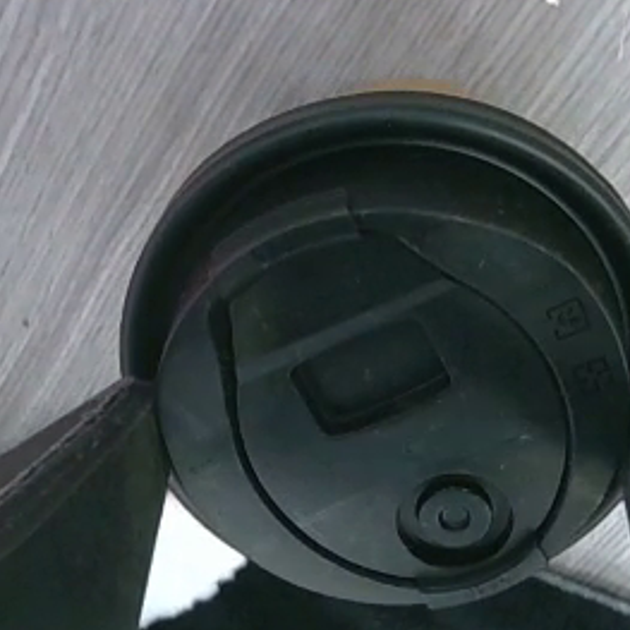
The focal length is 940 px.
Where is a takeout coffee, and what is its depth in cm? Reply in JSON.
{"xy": [391, 341], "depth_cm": 13.8}
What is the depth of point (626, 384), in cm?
14.1
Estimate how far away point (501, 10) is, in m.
0.22
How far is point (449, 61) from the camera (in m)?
0.22
